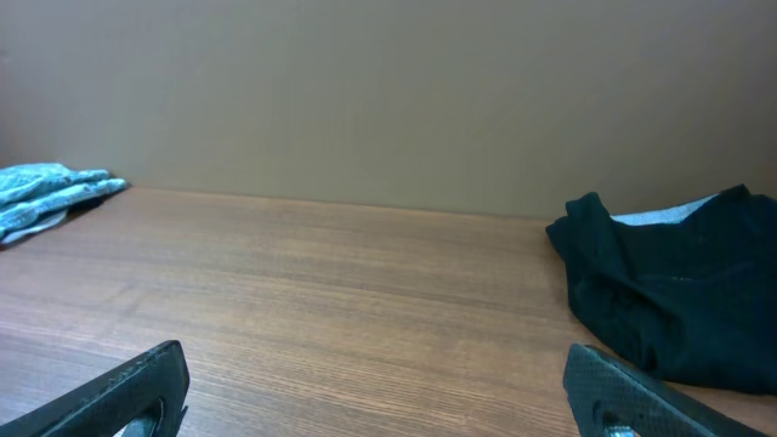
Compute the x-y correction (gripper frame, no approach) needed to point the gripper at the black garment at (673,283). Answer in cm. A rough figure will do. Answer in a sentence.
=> It's 30 cm to the right and 16 cm down.
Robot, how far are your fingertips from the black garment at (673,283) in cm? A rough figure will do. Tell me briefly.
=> About 43 cm straight-line.
